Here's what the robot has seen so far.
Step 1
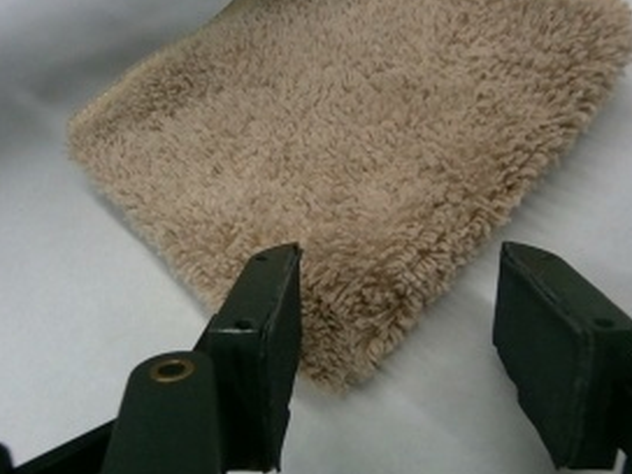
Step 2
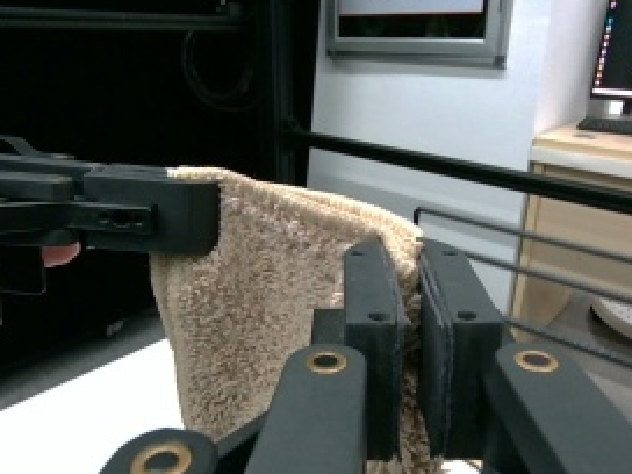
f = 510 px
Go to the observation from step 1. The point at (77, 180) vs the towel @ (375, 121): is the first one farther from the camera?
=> Yes.
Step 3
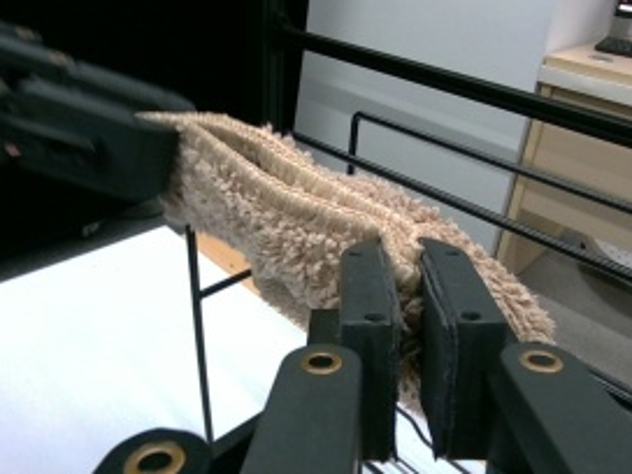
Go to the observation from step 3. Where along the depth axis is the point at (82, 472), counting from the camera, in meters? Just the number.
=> 0.373
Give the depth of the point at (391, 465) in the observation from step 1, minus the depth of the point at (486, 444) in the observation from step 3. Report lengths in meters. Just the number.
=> 0.033
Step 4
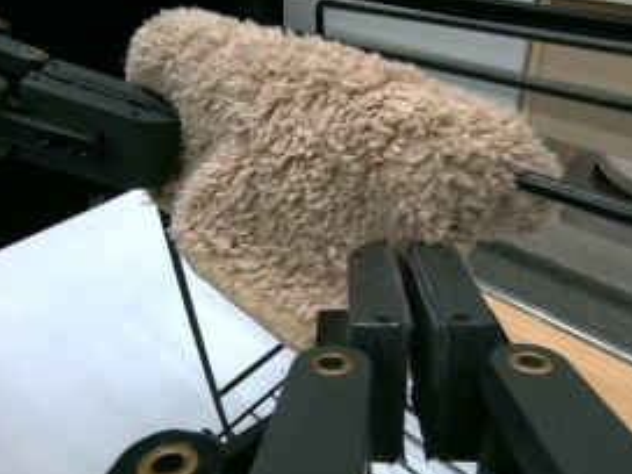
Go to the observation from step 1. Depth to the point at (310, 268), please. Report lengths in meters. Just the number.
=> 0.108
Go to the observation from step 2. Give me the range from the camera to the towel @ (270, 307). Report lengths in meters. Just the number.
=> 0.161
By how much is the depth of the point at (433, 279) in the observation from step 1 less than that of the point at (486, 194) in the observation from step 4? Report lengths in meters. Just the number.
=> 0.024
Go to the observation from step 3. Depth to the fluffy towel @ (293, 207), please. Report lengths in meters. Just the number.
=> 0.120
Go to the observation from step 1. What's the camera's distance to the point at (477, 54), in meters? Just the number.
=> 0.131
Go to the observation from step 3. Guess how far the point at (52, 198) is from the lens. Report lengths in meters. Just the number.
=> 1.598
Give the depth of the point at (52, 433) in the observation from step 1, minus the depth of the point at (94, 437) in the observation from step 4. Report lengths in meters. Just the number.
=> -0.224
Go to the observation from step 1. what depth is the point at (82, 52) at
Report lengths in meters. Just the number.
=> 0.231
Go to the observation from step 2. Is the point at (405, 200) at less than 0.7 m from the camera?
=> No.
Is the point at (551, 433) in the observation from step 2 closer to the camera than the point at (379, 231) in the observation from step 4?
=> Yes.
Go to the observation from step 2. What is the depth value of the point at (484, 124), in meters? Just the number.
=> 1.378
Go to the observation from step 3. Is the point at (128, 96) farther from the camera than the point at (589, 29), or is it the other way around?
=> point at (589, 29)
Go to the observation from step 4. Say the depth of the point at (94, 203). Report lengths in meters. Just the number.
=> 1.726
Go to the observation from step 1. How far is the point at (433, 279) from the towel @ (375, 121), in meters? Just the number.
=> 0.052
